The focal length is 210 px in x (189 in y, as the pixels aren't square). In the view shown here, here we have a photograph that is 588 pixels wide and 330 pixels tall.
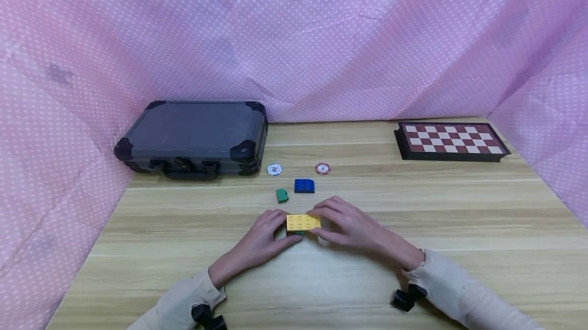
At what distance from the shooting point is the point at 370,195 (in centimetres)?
48.4

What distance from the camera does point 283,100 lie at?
0.581 metres

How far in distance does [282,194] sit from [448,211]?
36.1cm

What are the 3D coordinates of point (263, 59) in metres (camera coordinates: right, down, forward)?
(-0.080, -0.282, 0.510)

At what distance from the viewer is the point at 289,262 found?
404 mm

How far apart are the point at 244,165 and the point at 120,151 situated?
281 mm

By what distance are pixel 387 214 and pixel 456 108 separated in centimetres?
42.8

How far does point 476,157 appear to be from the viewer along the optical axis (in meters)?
0.525

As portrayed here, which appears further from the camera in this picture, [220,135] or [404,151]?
[404,151]

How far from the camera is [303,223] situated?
0.399m

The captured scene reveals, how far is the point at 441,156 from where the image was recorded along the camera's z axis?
535 millimetres

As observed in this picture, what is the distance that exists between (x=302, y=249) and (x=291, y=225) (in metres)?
0.069

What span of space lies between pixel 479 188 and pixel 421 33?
1.332 feet

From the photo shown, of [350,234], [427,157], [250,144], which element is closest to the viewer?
[350,234]

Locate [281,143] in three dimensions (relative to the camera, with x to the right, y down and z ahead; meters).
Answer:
(-0.045, -0.070, 0.606)

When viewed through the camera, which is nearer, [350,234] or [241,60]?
[350,234]

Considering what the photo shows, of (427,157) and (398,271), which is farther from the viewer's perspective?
(427,157)

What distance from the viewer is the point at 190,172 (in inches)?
19.81

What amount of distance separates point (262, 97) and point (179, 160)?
0.283 m

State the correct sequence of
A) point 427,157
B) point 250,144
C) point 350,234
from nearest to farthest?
point 350,234 < point 250,144 < point 427,157

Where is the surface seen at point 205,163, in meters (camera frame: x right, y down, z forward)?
(-0.204, -0.005, 0.477)

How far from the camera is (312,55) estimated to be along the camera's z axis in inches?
19.50

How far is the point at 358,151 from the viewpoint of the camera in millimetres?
579
